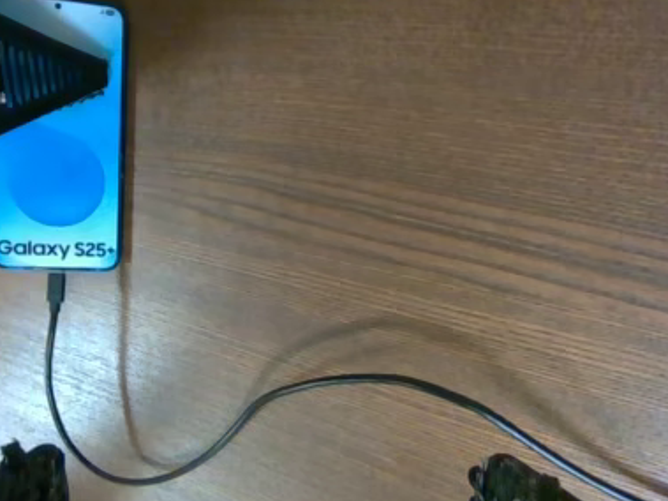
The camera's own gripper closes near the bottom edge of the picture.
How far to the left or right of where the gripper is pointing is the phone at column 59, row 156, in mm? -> 136 left
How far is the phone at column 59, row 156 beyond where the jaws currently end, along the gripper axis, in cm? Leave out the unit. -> 27.2
